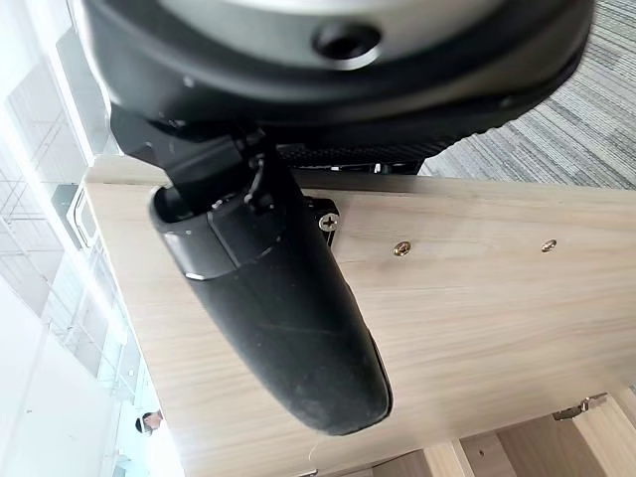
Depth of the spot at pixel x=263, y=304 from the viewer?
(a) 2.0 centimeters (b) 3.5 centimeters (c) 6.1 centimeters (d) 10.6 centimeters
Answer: (c)
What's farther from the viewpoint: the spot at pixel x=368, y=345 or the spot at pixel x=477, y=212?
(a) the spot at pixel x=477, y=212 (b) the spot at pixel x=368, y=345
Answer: (a)
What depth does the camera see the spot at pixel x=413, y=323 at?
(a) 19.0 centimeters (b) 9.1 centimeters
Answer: (a)
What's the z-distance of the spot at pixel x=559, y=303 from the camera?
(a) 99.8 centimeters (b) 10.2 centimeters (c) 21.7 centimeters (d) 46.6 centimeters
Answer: (c)
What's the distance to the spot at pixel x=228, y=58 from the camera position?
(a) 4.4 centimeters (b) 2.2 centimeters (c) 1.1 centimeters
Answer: (a)
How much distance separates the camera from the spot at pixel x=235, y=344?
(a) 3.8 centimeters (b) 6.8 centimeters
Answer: (b)
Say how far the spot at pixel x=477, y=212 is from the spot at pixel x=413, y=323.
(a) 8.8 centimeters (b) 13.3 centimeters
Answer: (a)
